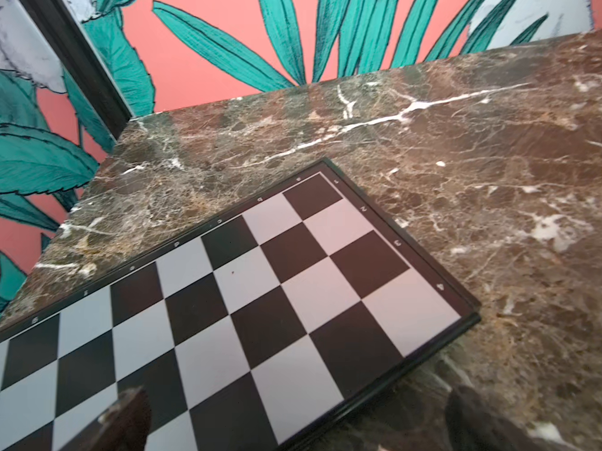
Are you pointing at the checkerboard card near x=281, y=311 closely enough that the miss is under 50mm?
yes
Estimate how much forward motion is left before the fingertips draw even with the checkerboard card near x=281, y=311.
approximately 6.2cm
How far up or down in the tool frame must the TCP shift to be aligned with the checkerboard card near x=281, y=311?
down by 2.0cm
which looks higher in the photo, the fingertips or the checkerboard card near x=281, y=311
the checkerboard card near x=281, y=311
